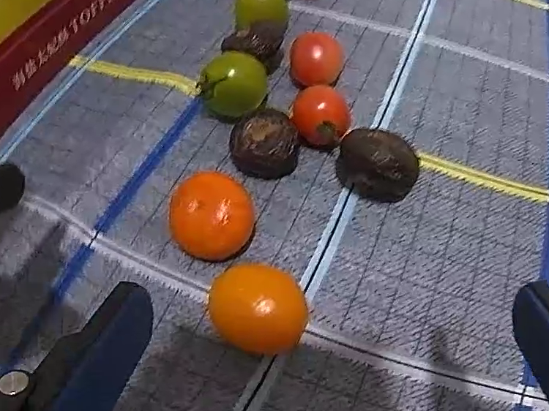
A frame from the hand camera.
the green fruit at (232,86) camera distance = 22.5cm
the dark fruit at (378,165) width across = 3.8cm
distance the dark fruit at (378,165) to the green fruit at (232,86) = 8.7cm
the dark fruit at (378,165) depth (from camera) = 19.8cm
